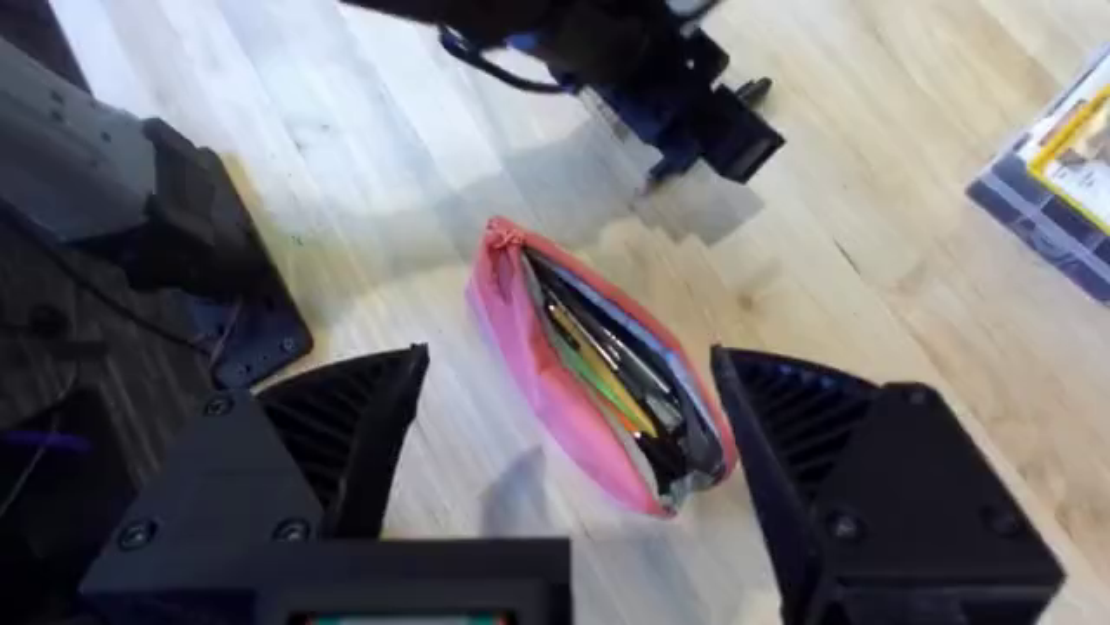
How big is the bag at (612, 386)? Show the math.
True size ≈ 21.8 cm
Endpoints: (494, 217), (688, 493)
Size in the image = sqrt((688 - 494)^2 + (493 - 217)^2) = 337 px
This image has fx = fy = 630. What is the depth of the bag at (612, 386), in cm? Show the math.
Depth = focal length * true size / size in the image = 630 * 21.8 / 337 = 40.8 cm
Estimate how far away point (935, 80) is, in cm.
51.4
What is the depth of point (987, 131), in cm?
50.1
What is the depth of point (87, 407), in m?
1.43
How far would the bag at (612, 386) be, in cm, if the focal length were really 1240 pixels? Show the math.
Depth = focal length * true size / size in the image = 1240 * 21.8 / 337 = 80.2 cm
